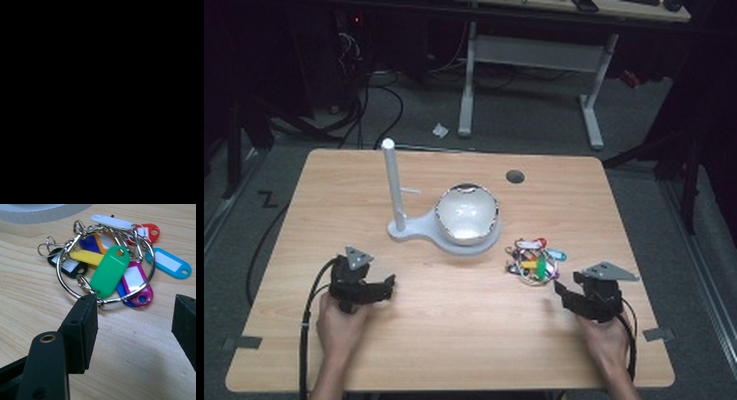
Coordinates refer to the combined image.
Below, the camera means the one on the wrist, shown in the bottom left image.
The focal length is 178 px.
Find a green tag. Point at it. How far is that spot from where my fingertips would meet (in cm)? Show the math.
Where the fingertips would meet: at (135, 312), depth ≈ 11.2 cm
Green tag: at (109, 271), depth ≈ 15.0 cm
Ahead = object depth - fingertip depth = 15.0 - 11.2 = 3.8 cm
Right of the fingertips ≈ -1.9 cm
Down from the fingertips ≈ -3.2 cm
Straight-line distance = sqrt(ahead^2 + right^2 + down^2) = sqrt(3.8^2 + (-1.9)^2 + (-3.2)^2) = 5.3 cm
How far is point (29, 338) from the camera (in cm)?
13.6
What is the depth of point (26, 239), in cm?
19.6
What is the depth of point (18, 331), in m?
0.139
